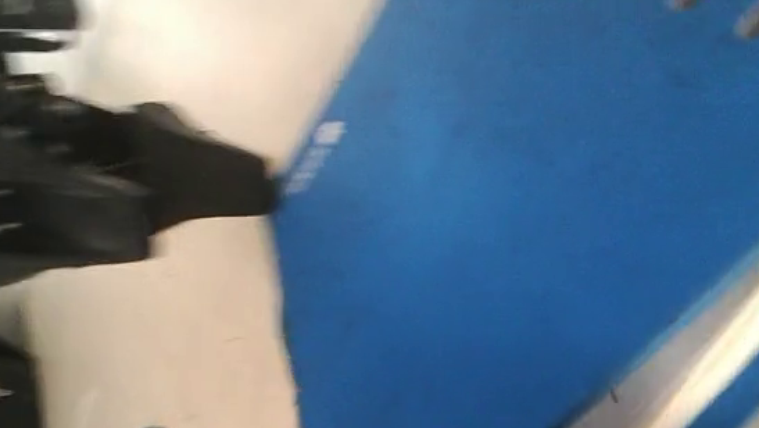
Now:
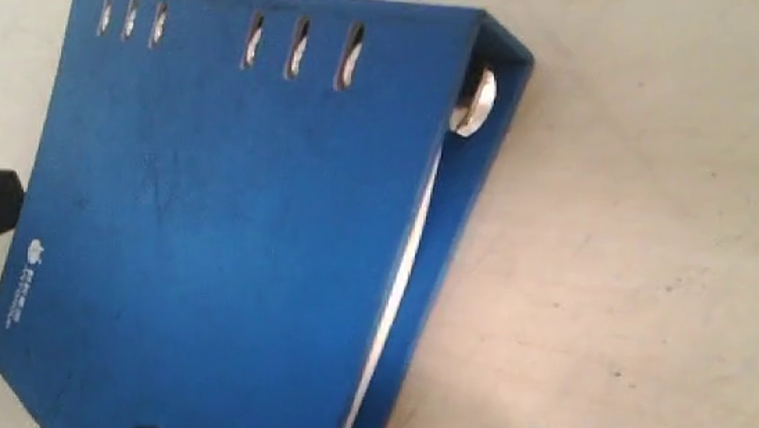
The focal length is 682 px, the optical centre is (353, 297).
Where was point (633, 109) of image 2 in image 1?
out of view
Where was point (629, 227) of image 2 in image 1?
out of view
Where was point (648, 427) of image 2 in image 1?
out of view
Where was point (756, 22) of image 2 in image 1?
out of view
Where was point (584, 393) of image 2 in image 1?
out of view
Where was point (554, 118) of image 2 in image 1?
out of view
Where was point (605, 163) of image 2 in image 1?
out of view
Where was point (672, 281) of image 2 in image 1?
out of view
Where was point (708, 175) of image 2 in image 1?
out of view
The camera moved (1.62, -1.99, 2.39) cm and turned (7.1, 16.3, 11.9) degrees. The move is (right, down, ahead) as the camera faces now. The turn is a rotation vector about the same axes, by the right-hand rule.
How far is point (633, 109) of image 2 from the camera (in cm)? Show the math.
Match in image 1: out of view, so can't triangulate
Depth by eye ≈ 12.9 cm
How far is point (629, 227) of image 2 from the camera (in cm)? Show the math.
Match in image 1: out of view, so can't triangulate
Depth by eye ≈ 12.6 cm
